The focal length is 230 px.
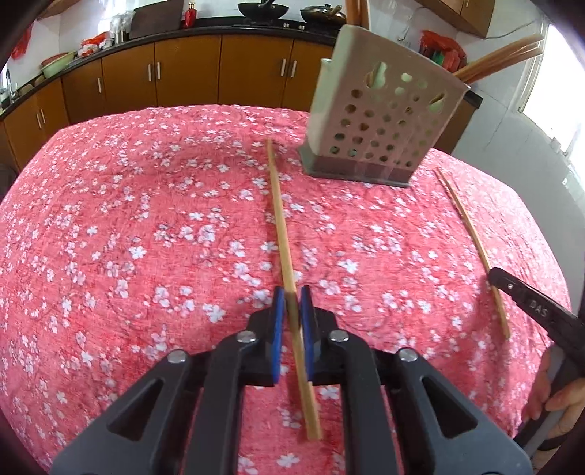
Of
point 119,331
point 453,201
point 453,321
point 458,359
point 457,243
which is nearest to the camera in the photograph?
point 119,331

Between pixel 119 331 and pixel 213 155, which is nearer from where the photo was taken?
pixel 119 331

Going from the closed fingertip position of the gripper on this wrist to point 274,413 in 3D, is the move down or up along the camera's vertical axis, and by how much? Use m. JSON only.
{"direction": "down", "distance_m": 0.055}

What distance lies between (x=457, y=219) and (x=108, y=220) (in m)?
0.370

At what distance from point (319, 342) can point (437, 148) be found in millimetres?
2062

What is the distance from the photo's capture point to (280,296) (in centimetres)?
11.1

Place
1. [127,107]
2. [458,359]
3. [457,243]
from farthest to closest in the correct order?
[127,107], [457,243], [458,359]

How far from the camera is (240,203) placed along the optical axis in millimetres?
172

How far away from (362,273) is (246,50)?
4.199ft

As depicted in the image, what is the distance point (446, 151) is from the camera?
5.051ft

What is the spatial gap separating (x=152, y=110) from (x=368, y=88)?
1.007 ft

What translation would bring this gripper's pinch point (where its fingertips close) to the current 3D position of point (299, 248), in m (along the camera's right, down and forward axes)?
(0.006, -0.028, 0.026)

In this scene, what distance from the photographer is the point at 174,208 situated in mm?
157

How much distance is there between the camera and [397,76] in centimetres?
12.7

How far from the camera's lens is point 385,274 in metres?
0.155

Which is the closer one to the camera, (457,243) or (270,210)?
(270,210)

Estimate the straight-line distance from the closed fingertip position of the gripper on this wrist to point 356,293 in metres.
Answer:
0.045

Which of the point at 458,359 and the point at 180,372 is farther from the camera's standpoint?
the point at 458,359

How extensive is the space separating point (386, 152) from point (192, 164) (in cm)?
18.9

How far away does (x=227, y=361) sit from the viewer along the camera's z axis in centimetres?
6.3

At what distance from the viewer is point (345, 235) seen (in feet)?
0.562

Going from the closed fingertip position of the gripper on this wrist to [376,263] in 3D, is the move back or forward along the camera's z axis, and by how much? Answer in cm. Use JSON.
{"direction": "forward", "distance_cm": 2.9}

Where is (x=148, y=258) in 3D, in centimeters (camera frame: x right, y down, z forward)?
(-9.5, 1.3, 12.8)

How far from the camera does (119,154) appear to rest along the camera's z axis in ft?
0.614

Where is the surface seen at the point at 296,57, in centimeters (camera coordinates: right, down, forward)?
(2.5, -99.3, 93.3)

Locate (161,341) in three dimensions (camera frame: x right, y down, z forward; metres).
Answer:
(-0.072, 0.057, 0.100)

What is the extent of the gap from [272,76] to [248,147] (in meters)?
1.138
